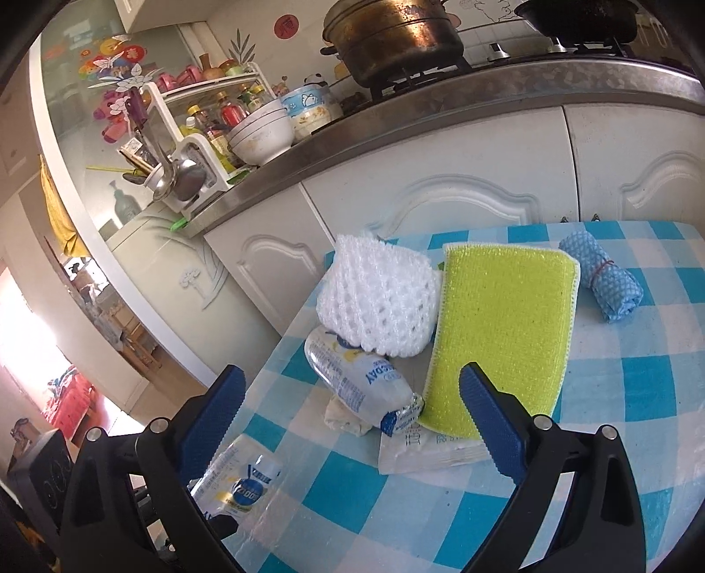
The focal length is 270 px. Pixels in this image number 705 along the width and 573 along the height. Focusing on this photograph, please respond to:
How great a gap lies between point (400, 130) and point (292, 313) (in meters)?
0.564

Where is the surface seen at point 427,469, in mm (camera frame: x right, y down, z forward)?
(51, 125, 156)

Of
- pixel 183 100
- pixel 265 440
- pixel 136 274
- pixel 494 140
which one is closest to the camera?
pixel 265 440

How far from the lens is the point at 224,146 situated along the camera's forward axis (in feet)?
1.719

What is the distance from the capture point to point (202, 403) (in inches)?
3.08

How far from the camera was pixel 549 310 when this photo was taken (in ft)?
0.410

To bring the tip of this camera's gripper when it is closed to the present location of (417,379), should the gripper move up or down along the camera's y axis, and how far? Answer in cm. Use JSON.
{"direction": "down", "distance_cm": 3.2}

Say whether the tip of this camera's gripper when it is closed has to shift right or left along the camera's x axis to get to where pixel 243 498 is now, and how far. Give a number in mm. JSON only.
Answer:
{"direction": "left", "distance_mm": 77}

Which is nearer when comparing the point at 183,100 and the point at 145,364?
the point at 183,100

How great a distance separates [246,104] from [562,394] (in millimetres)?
855

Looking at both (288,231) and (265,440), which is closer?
(265,440)

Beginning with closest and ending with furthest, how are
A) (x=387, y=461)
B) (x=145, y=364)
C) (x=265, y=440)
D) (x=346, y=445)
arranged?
(x=387, y=461), (x=346, y=445), (x=265, y=440), (x=145, y=364)

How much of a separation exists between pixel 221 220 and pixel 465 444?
0.649m

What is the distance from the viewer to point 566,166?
236 mm

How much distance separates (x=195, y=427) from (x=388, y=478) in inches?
6.03

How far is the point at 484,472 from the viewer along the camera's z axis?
136 mm

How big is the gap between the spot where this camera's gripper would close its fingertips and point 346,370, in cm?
4.3

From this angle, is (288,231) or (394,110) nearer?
(394,110)

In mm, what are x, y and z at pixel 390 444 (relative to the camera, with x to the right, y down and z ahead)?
(26, 110, 172)

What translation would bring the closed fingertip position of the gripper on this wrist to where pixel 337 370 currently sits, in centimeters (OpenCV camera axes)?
(-1.2, 1.5, 4.5)

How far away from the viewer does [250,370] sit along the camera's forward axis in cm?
86.4

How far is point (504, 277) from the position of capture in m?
0.142

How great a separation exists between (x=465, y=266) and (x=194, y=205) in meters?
0.652

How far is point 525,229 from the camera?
300 millimetres

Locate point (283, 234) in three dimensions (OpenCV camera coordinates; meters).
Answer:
(-0.144, -0.117, 0.533)

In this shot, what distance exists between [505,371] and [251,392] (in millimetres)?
279

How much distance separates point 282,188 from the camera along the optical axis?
45.0cm
